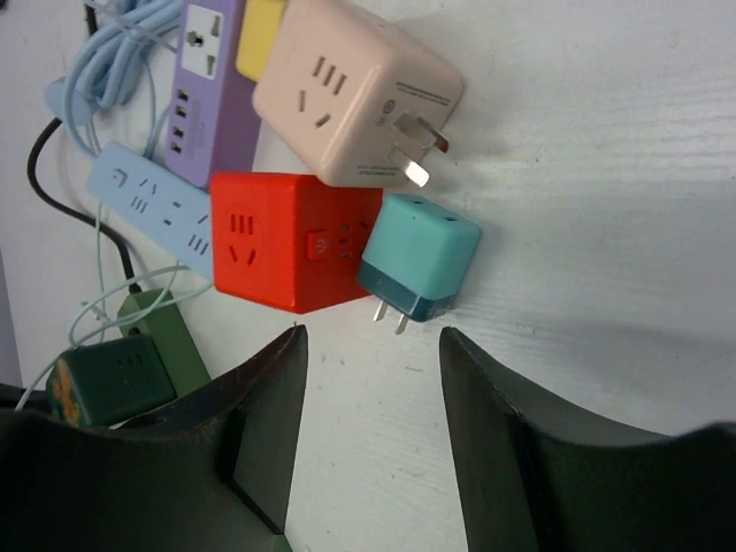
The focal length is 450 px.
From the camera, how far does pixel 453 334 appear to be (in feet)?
0.438

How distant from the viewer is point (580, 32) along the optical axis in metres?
0.161

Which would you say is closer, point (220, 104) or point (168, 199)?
point (220, 104)

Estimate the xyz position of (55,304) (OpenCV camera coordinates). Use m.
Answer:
(-0.381, 0.025, 0.531)

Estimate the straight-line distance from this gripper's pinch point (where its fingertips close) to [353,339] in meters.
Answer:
0.101

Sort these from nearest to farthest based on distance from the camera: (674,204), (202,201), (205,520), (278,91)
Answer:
(205,520) → (674,204) → (278,91) → (202,201)

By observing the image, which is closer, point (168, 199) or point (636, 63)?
point (636, 63)

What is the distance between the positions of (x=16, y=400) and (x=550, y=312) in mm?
389

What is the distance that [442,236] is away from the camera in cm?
17.8

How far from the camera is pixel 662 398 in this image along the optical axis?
162 mm

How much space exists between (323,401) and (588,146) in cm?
19.5

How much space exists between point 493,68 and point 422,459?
186 mm

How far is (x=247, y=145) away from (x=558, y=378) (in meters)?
0.211

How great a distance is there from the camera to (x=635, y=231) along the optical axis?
0.160 metres

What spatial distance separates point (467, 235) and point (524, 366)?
0.201 ft

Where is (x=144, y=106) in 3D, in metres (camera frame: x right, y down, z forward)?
(-0.179, -0.136, 0.345)

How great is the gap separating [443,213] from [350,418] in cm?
13.5

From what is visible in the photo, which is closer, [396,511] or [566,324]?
[566,324]

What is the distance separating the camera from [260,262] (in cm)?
19.6

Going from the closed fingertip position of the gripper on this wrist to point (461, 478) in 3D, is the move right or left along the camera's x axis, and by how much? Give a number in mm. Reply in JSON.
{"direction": "right", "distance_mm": 22}

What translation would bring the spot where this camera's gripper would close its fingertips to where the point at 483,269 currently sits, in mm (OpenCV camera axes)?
(48, -24, 47)

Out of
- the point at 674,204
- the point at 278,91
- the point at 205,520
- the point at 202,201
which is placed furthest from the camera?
the point at 202,201

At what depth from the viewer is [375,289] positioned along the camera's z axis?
0.656 ft

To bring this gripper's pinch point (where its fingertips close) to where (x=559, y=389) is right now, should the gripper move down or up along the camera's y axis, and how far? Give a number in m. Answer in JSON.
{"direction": "down", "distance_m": 0.026}

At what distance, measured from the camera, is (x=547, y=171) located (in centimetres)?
17.4

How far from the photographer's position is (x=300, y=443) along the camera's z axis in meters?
0.291

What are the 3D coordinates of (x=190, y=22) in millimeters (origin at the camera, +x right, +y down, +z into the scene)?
(-103, -144, 246)
